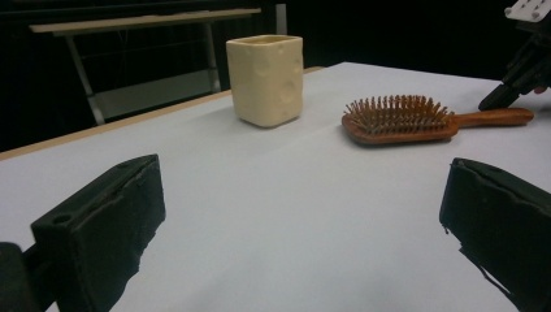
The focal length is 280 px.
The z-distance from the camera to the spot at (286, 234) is 8 inches.
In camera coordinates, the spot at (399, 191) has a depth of 10 inches.
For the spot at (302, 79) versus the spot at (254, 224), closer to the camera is the spot at (254, 224).
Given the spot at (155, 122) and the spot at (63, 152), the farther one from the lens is the spot at (155, 122).
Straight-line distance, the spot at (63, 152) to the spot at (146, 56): 61 inches.
